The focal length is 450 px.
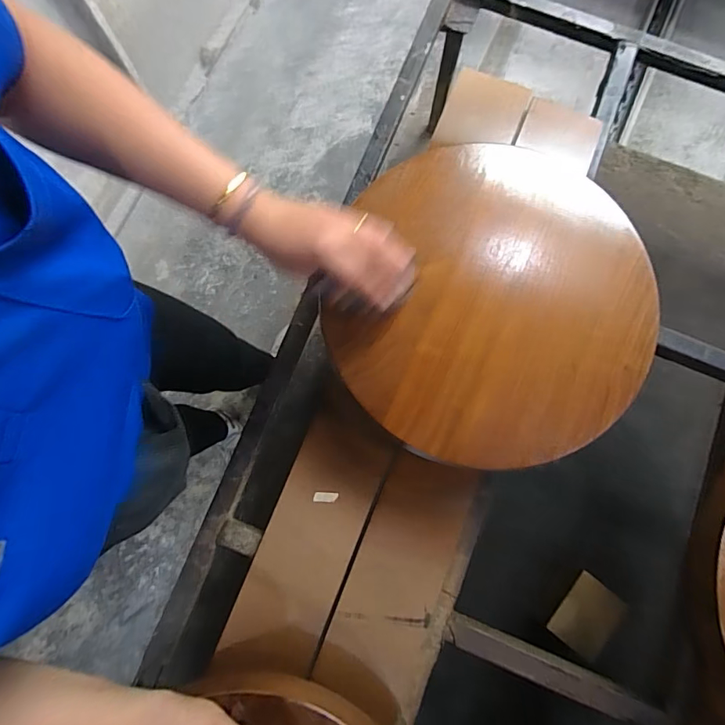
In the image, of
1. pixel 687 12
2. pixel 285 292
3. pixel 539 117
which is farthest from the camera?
pixel 687 12

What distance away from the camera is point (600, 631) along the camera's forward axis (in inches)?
31.92

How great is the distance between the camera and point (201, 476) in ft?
4.341

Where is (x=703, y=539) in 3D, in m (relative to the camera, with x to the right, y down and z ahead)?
(0.407, 0.211, 0.539)

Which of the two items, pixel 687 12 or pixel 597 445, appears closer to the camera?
pixel 597 445

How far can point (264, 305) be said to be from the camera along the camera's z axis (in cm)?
143.7

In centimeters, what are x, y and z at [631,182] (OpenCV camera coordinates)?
(63.3, -42.5, 106.3)

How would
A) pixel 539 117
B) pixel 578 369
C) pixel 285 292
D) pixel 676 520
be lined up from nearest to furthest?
pixel 578 369 → pixel 539 117 → pixel 676 520 → pixel 285 292

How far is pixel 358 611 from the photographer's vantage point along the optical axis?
22.62 inches

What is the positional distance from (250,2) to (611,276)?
5.743 ft

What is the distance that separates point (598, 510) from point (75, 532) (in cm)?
97.2

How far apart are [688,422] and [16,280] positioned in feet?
3.642

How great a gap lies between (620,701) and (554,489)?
406mm

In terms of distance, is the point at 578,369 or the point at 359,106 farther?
the point at 359,106

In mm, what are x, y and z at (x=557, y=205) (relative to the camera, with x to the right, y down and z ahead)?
(254, -204, 587)

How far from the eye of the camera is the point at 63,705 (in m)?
0.368

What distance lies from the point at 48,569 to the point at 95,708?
7.27 inches

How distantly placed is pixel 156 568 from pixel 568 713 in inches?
41.62

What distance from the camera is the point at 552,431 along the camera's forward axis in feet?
1.728

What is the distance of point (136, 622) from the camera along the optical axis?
1.236m

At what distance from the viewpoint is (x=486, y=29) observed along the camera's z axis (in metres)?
1.612

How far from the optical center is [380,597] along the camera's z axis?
578 mm

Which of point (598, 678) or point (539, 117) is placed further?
point (539, 117)
